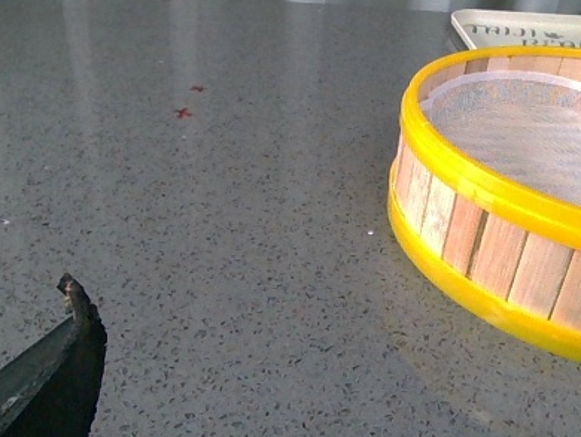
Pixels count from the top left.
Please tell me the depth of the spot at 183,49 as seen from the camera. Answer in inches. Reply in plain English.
21.9 inches from the camera.
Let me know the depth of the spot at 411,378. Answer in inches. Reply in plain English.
The depth is 9.3 inches.
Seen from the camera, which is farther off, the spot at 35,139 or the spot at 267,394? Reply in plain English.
The farther one is the spot at 35,139.
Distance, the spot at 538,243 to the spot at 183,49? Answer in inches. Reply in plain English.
Just about 16.3 inches.
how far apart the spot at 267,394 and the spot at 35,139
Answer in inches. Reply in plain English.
Somewhere around 10.2 inches.
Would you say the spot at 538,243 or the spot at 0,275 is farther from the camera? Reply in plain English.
The spot at 0,275 is further.
